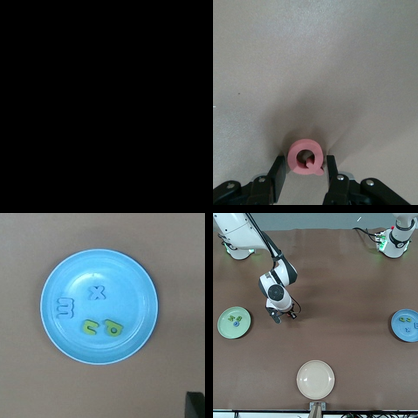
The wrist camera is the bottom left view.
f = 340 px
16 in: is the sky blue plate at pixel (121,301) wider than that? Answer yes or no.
No.
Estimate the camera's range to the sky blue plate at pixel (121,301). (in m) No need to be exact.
I'd say 0.60 m.
